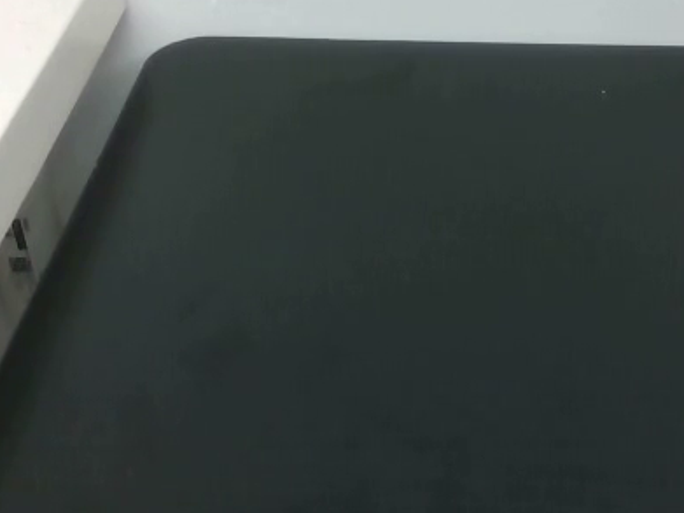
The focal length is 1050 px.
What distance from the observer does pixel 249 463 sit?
353mm

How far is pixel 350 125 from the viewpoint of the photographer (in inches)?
19.61

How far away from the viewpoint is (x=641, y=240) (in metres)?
0.43

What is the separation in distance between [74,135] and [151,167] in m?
0.10

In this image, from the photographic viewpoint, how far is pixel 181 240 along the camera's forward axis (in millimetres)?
440

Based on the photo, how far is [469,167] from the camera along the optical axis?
1.540 feet

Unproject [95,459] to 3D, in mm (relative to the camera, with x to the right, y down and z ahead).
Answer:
(-80, 66, 358)

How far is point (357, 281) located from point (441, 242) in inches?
1.60

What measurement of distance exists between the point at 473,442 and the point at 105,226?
0.610 ft

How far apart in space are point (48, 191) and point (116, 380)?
0.18 meters

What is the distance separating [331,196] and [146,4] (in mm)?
182

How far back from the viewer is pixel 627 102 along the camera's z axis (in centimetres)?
50.3

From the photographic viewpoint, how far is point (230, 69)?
0.54 metres

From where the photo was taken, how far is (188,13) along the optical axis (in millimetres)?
566

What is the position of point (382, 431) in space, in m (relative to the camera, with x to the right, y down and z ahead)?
(0.014, 0.059, 0.360)

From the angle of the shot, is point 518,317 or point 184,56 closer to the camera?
point 518,317

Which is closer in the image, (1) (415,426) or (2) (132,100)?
(1) (415,426)

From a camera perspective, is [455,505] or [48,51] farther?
[48,51]

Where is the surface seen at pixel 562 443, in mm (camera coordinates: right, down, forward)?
(74, 63, 352)

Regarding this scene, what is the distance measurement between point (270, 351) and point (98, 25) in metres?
0.23

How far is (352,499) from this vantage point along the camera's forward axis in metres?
0.34
